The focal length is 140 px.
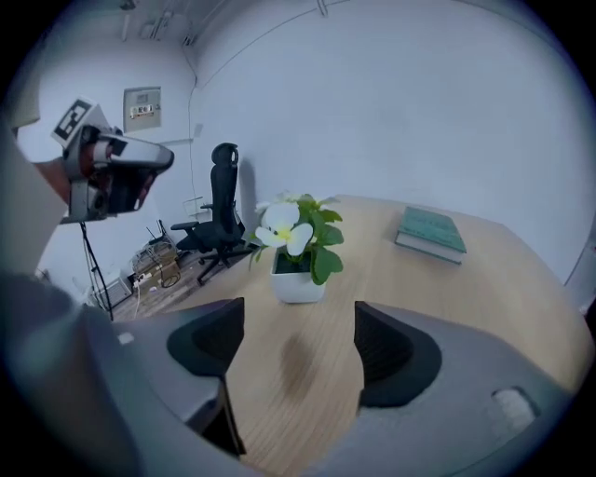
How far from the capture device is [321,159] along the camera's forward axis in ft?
2.617

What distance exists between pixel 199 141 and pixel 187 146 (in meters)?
0.173

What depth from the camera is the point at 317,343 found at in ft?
0.436

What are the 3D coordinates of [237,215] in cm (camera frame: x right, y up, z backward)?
(-53.7, 18.2, -118.5)

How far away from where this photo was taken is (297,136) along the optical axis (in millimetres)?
806

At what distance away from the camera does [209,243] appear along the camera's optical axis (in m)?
1.056

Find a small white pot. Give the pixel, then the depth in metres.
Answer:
(298, 280), 0.168 metres

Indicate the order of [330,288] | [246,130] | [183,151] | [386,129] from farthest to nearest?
[183,151] > [246,130] > [386,129] > [330,288]

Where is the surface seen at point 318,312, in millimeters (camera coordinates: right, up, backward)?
(27, -98, -168)

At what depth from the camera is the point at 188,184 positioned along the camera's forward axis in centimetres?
146.4

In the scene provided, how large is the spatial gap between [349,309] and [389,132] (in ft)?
2.673

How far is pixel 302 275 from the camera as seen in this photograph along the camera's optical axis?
0.164m

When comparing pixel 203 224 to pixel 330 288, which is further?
pixel 203 224

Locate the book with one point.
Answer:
(430, 233)

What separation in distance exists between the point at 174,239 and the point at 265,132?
1.678 m

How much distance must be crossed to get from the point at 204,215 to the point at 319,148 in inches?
68.04

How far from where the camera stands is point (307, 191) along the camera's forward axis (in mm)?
947

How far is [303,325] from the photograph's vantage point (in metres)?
0.154
